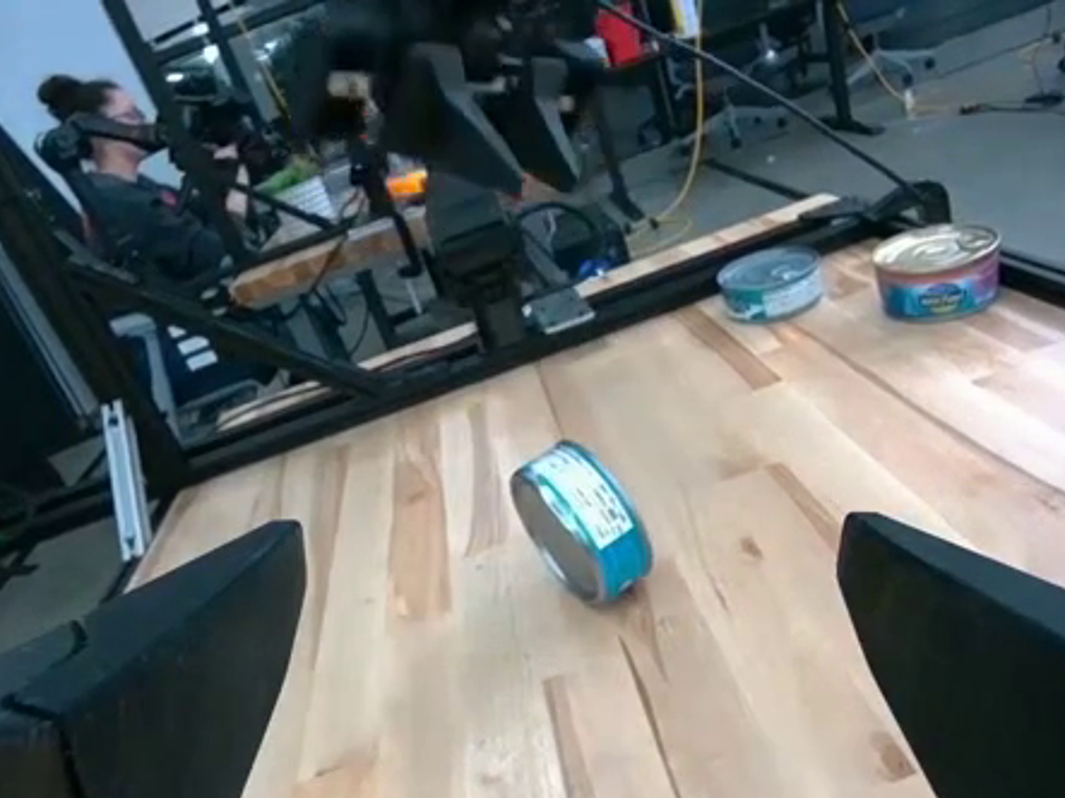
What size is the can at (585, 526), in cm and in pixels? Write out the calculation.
Physical size: about 7.9 cm
Opposite edges: (542, 455), (624, 591)
Size in pixels = sqrt((624 - 542)^2 + (591 - 455)^2) = 159 px
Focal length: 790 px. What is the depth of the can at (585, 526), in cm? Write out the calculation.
Distance from the camera = focal length * physical size / size in pixels = 790 * 7.9 / 159 = 39.3 cm
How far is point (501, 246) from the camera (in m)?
0.700
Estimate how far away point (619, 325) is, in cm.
75.8
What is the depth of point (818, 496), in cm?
44.8
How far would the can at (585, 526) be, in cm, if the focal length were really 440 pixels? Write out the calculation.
Distance from the camera = focal length * physical size / size in pixels = 440 * 7.9 / 159 = 21.9 cm
